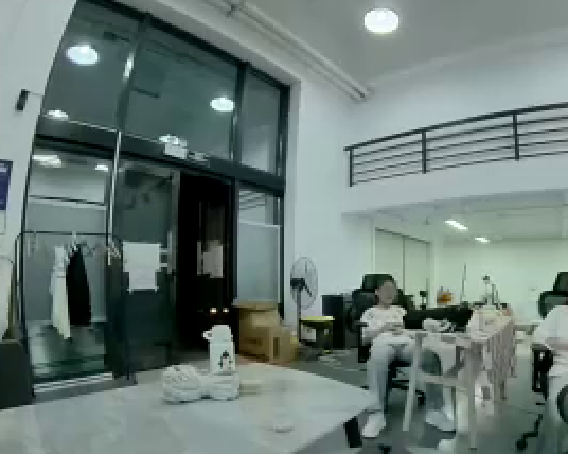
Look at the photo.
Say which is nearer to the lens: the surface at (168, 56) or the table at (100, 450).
The table at (100, 450).
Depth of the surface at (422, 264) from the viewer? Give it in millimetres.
Approx. 7396 mm.
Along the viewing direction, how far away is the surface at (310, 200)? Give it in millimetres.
Approx. 5308 mm.
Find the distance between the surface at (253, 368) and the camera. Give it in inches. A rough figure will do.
Approx. 45 in.
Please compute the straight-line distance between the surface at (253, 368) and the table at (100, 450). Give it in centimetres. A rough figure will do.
Approx. 67 cm.
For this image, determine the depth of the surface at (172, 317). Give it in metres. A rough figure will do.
Approx. 3.93 m.
